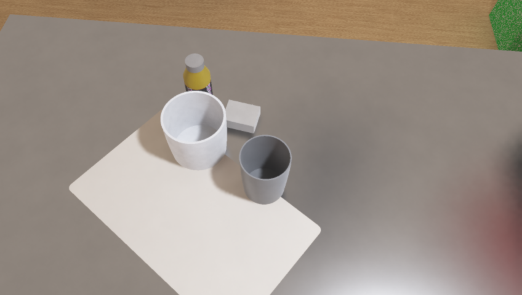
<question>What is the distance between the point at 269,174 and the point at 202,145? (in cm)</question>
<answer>~12.9cm</answer>
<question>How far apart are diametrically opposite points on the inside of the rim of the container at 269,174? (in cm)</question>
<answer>~7.2cm</answer>
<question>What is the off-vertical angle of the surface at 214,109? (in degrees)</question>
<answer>~1 deg</answer>
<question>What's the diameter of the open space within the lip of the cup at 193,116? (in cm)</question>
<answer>~9.3cm</answer>
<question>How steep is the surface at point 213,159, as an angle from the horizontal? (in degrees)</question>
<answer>~86 deg</answer>
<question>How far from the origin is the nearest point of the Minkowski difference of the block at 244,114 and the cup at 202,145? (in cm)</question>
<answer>~0.9cm</answer>
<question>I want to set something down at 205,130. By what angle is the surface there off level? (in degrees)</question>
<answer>~0 deg</answer>
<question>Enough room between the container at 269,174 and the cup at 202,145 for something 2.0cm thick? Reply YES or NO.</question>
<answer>YES</answer>
